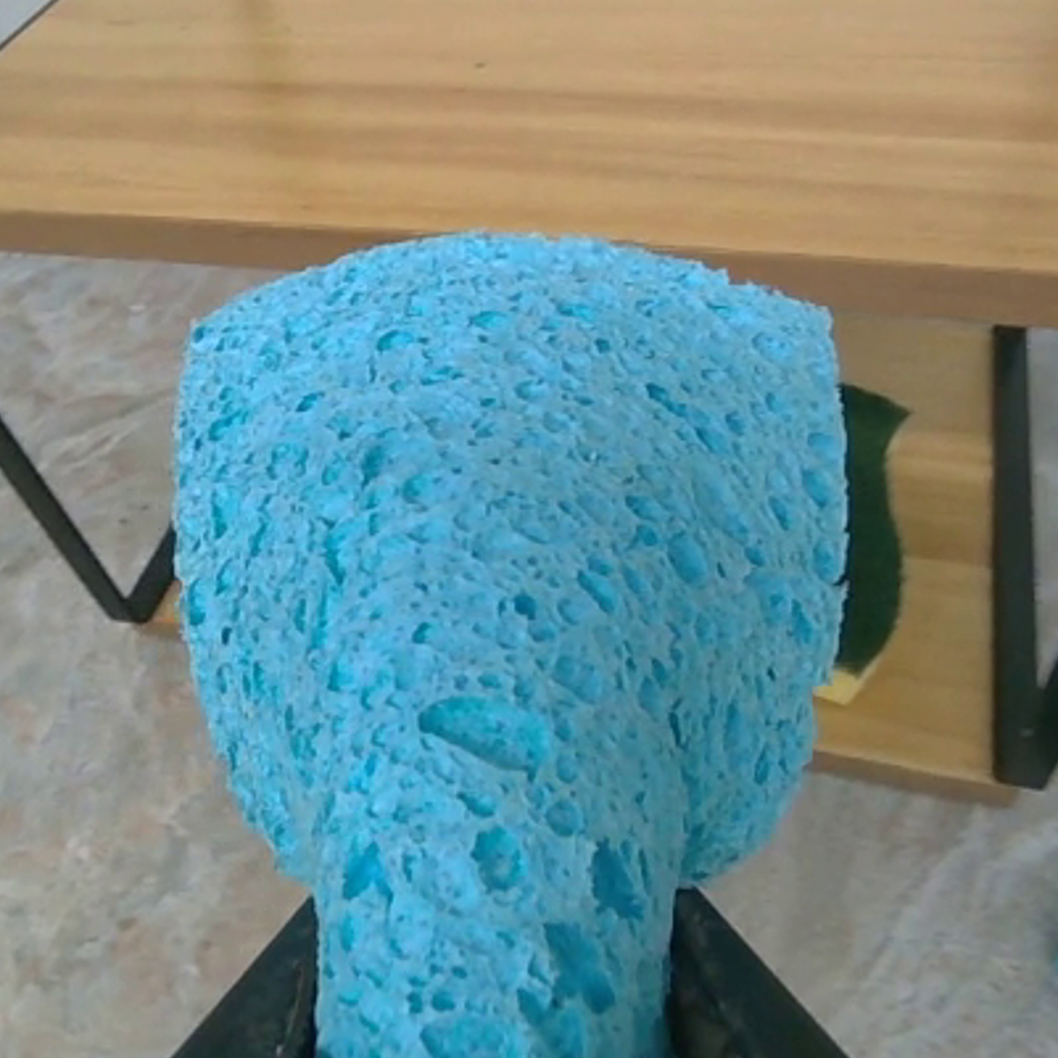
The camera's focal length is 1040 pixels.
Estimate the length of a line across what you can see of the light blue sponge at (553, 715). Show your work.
Actual size ≈ 5.9 cm
Endpoints: (204, 715), (811, 715)
Size in pixels = 811 - 204 = 607 px
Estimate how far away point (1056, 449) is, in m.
0.36
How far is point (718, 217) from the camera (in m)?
0.19
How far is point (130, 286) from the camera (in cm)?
51.1
